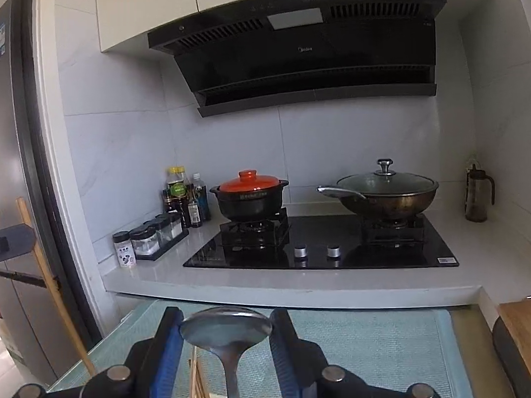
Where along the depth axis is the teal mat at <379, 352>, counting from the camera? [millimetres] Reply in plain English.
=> Seen from the camera, the teal mat at <379, 352> lies at a depth of 482mm.
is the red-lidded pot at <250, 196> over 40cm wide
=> Nope
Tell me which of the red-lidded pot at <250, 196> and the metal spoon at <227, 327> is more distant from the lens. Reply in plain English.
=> Between the red-lidded pot at <250, 196> and the metal spoon at <227, 327>, the greater distance from the camera belongs to the red-lidded pot.
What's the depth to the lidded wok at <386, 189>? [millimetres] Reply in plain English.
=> The distance between the lens and the lidded wok at <386, 189> is 699mm.
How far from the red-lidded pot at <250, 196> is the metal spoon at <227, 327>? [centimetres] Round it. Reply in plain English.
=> Taking depth into account, the metal spoon at <227, 327> and the red-lidded pot at <250, 196> are 78cm apart.
